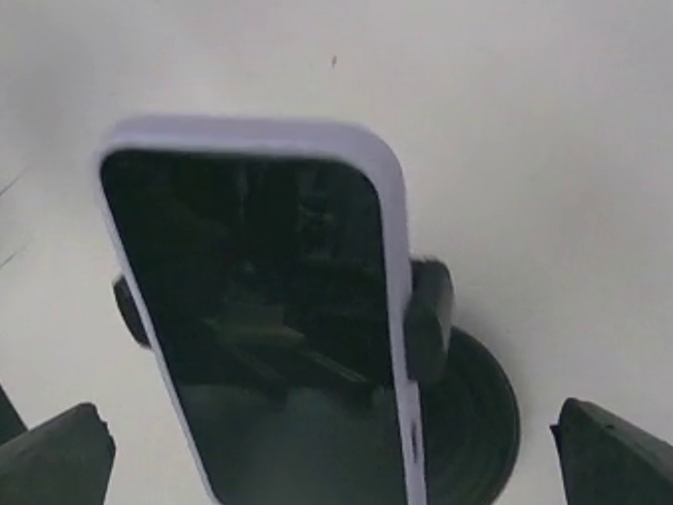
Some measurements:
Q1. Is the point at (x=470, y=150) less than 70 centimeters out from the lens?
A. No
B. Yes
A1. B.

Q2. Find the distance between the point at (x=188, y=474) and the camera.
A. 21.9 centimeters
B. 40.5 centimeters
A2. B.

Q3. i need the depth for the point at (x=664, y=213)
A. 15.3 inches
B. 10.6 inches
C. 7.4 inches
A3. A.

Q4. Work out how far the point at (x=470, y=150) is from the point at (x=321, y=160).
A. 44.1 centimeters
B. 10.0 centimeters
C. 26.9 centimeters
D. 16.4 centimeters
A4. C.

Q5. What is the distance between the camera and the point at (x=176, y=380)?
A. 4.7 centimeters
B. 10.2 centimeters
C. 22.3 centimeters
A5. C.

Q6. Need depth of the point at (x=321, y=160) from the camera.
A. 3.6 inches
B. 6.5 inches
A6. B.

